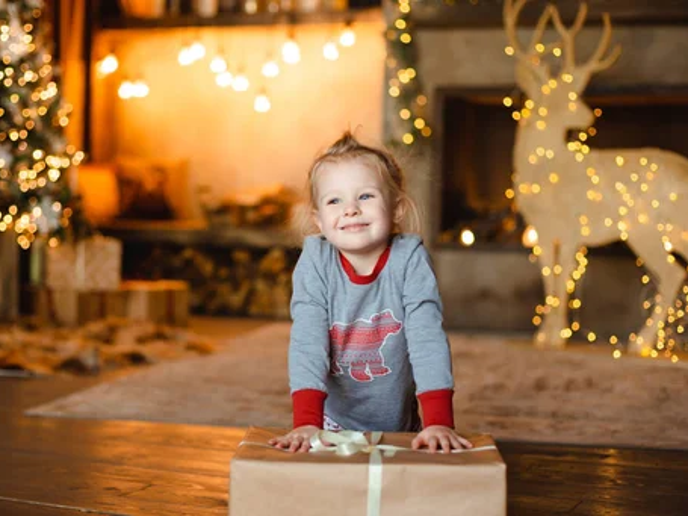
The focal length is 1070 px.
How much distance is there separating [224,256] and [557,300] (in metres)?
2.25

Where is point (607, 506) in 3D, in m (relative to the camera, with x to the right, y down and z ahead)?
(0.50, 0.48, 2.07)

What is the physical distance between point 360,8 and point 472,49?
1.30 m

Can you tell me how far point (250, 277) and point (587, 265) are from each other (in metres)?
1.95

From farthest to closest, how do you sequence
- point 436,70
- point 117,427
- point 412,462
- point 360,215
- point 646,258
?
point 436,70 → point 646,258 → point 117,427 → point 360,215 → point 412,462

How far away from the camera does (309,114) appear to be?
6317mm

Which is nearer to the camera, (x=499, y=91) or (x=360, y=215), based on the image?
(x=360, y=215)

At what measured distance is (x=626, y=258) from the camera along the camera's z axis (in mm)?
4890

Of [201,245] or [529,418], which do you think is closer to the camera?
[529,418]

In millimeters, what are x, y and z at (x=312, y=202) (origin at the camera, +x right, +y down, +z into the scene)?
(-57, -100, 1900)

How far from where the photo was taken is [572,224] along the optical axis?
446 centimetres

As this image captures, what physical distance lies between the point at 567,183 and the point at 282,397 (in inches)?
70.2

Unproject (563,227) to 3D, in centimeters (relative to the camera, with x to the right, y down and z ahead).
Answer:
(91, -13, 448)

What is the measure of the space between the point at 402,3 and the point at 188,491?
11.2ft

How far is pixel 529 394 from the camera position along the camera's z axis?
3387 millimetres

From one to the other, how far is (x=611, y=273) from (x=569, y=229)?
608 millimetres

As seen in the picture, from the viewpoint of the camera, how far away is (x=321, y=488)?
4.62 ft

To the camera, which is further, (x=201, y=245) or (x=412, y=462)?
(x=201, y=245)

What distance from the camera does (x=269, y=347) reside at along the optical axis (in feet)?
14.5

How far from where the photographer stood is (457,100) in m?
5.23

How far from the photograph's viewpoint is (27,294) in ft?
16.7

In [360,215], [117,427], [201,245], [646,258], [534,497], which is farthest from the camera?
[201,245]

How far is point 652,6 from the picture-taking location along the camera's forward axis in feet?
15.6
